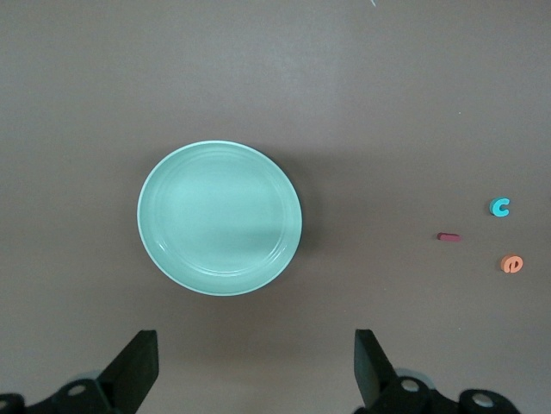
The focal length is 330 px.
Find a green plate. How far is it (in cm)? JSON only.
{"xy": [220, 217], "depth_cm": 42.6}
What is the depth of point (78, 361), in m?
0.490
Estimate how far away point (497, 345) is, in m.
0.493
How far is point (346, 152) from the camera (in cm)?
40.9
